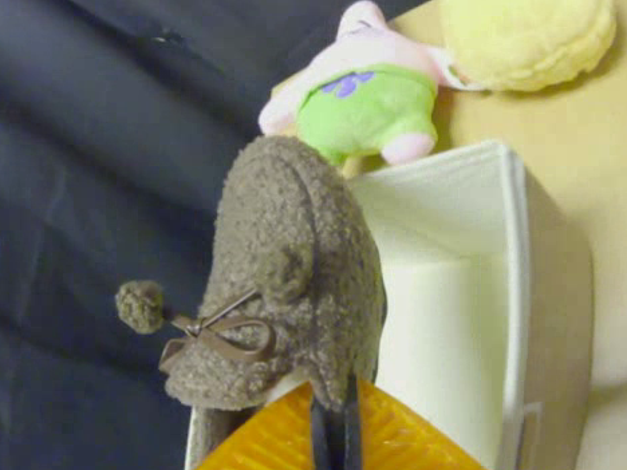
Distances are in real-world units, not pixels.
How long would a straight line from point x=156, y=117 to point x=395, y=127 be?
0.509 meters.
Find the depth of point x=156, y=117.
0.712 meters.
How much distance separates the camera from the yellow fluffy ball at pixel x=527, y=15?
0.262 meters.
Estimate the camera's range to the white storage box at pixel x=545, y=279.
0.168 meters.
